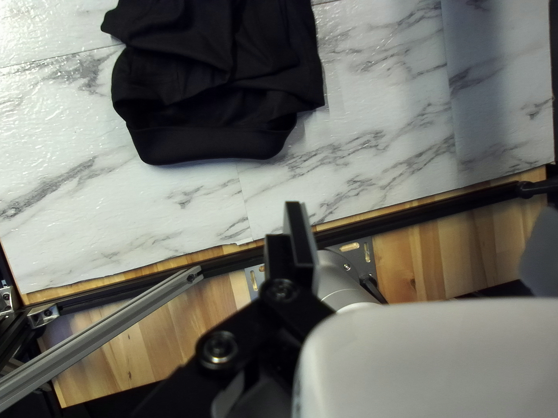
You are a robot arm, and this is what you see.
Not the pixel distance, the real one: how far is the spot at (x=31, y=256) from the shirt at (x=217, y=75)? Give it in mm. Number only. 322
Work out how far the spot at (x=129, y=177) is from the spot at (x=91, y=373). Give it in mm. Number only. 279
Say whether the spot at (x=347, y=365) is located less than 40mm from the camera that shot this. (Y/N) N
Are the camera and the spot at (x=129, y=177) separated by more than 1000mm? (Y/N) N
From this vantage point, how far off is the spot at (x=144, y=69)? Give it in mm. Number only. 461
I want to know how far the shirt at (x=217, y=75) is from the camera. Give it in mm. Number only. 475
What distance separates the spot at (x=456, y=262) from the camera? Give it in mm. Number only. 637
